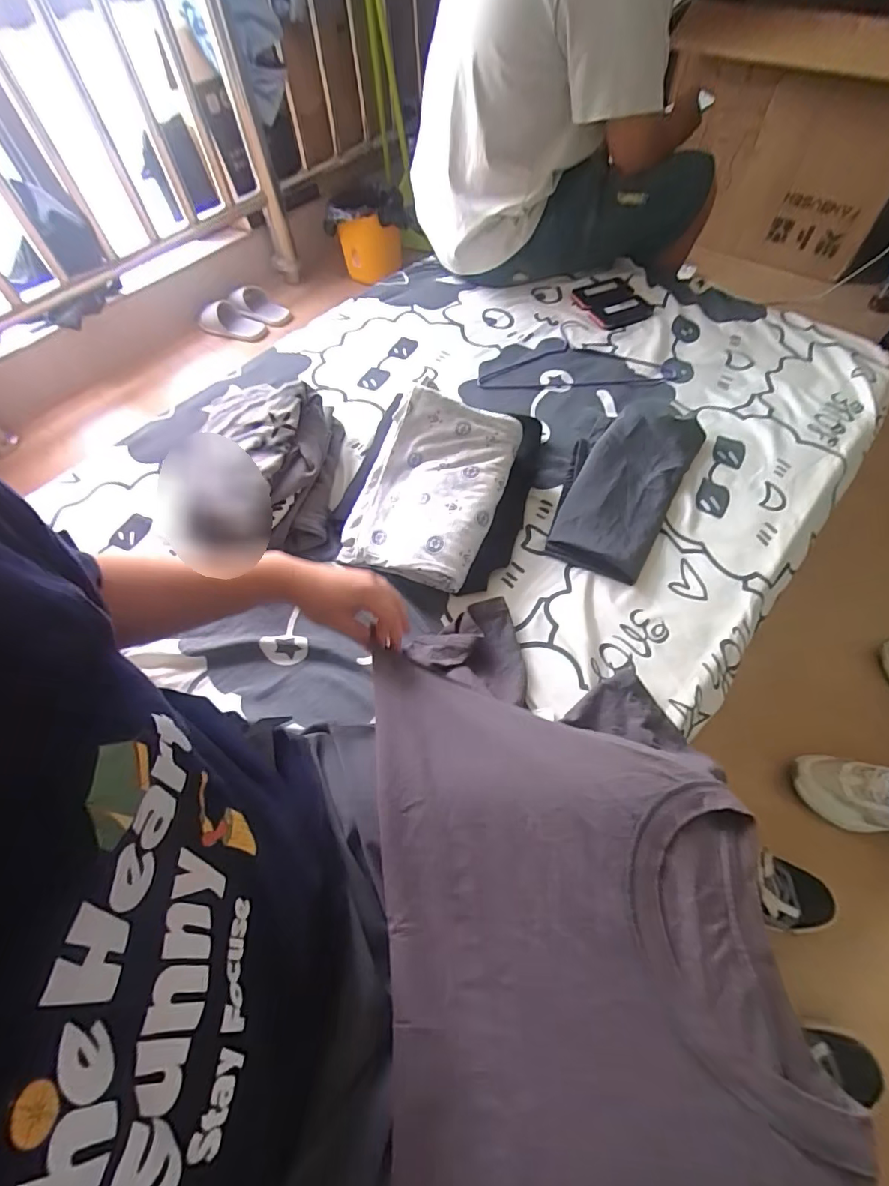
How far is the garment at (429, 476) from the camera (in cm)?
71.4
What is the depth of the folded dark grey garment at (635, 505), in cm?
76.8
